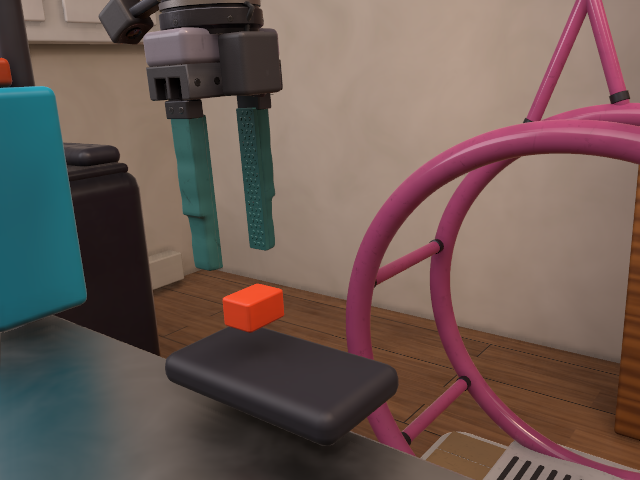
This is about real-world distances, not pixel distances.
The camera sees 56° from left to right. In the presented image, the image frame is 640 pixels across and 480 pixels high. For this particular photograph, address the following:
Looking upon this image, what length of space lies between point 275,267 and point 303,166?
619 mm

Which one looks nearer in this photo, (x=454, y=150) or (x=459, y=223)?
(x=454, y=150)

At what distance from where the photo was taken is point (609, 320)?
2.282 metres

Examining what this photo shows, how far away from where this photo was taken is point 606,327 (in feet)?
7.530

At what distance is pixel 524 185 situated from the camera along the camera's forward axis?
7.747 ft

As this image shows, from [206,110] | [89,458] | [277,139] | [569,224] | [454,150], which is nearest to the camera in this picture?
[89,458]

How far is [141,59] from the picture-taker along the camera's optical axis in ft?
10.370

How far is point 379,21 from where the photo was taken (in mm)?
2582

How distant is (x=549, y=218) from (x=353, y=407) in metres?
2.208

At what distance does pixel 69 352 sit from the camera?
0.456 metres

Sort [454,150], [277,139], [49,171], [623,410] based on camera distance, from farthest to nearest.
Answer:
[277,139]
[623,410]
[454,150]
[49,171]

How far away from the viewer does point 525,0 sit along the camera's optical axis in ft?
7.209

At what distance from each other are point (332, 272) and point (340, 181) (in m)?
0.479

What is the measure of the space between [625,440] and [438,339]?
872 millimetres

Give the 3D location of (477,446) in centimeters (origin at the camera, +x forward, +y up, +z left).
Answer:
(152.0, -51.8, -39.5)

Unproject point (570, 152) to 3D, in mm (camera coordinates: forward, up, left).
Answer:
(846, 122, -349)

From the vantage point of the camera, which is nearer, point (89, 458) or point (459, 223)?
point (89, 458)

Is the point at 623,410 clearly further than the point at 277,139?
No

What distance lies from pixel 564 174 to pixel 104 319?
5.788 feet

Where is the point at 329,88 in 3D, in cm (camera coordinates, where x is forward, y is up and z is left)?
(282.5, 70.6, -4.4)

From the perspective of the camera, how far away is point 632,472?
1265mm

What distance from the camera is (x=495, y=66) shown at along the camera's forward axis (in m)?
2.321

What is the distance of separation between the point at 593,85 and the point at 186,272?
2392 mm
